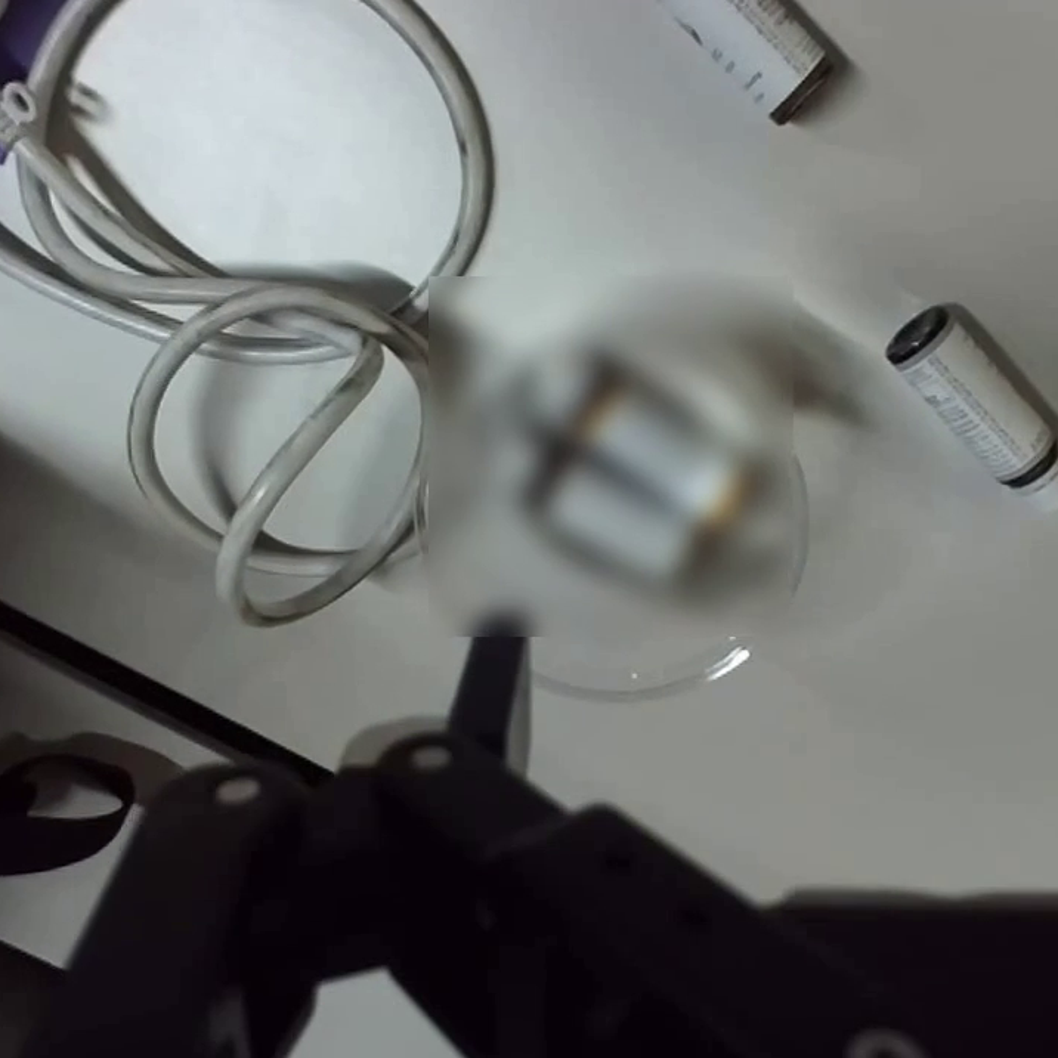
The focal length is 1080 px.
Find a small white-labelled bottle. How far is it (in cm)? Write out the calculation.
Pixel: (936, 352)
Edge pixels: (959, 436), (1015, 389)
Apparent span = sqrt((1015 - 959)**2 + (436 - 389)**2) = 73 px
Physical span ~ 2.3 cm
Depth = focal length * physical span / apparent span = 1080 * 2.3 / 73 = 34.0 cm
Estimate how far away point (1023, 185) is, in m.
0.347
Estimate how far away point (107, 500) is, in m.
0.413
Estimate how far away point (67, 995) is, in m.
0.082
